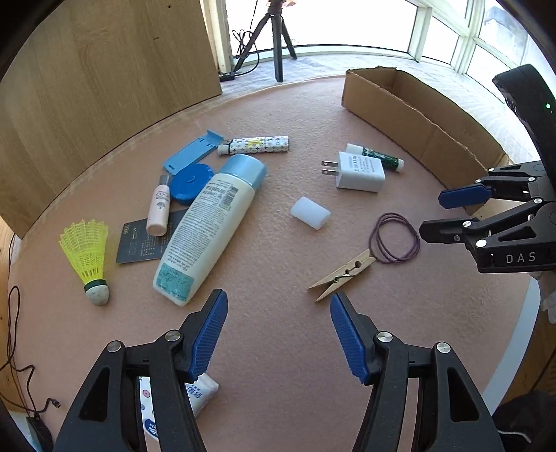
**Distance of the adapter near <361, 172> from the lens?**
The depth is 7.4 in.

**Say the depth of the green tube near <377, 156>.**
Its depth is about 8.3 in.

**quick q: the clothespin near <342, 274> under 11 in from the cam? (Y/N)**
Y

**What is the Euclidean distance between the clothespin near <342, 274> and the white roll near <310, 212>?**
It comes to 2.3 in.

